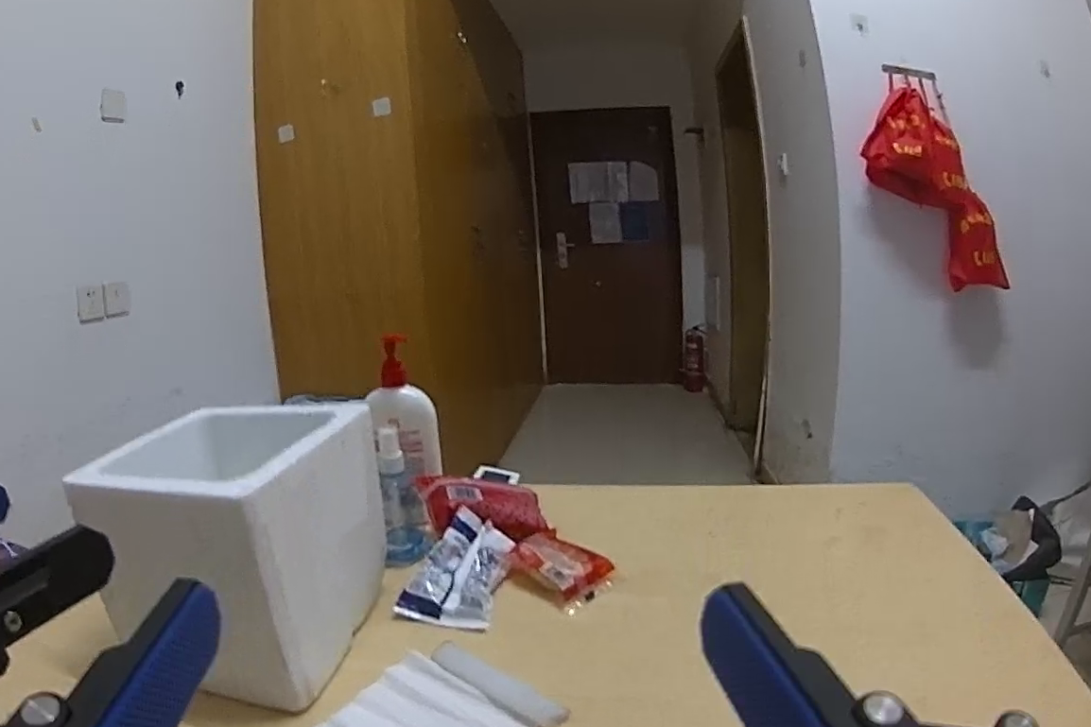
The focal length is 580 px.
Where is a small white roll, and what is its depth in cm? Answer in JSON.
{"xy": [501, 687], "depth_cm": 34.2}
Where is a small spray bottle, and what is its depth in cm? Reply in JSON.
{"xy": [396, 498], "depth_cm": 51.9}
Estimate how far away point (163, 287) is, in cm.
145.0
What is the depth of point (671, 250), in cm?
384.8
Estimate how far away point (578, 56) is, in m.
3.608
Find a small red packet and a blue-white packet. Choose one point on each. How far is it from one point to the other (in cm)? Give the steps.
Small red packet: pixel (567, 564), depth ≈ 45.8 cm
Blue-white packet: pixel (458, 575), depth ≈ 46.1 cm
Difference across the image ≈ 9.0 cm
Depth difference = 46.1 − 45.8 = 0.3 cm
Straight-line distance = √(difference across the image² + depth difference²) = √(9.0² + 0.3²) = 9.0 cm
